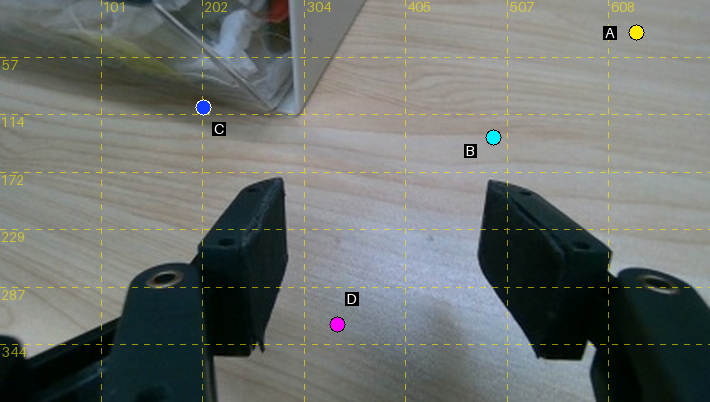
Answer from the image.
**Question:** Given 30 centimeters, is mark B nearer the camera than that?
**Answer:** Yes.

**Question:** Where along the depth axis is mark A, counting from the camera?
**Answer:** 20.0 centimeters.

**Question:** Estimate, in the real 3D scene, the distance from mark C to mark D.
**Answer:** 11.8 centimeters.

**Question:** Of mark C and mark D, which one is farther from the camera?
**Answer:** Mark C.

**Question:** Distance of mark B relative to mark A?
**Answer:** 11.3 centimeters.

